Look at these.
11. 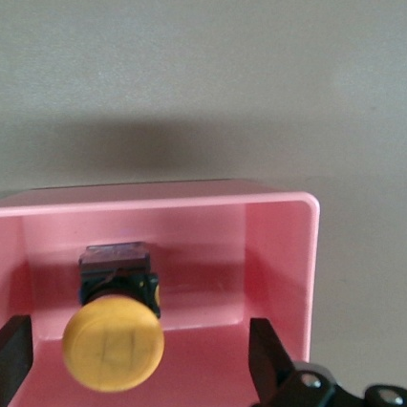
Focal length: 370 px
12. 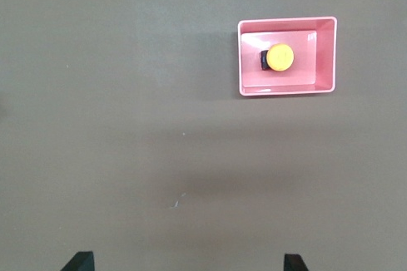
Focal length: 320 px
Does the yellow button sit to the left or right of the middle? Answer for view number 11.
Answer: Left
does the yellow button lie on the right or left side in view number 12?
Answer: Right
